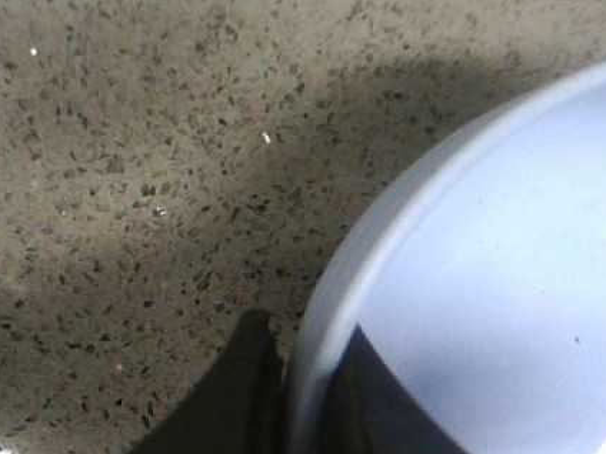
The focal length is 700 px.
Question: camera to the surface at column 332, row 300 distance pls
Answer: 107 mm.

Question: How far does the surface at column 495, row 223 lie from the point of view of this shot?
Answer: 147 mm.

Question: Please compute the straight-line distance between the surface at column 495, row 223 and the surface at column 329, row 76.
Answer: 59 mm.

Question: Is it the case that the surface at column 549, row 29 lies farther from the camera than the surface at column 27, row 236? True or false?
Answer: True.

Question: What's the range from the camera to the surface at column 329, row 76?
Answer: 178 mm.

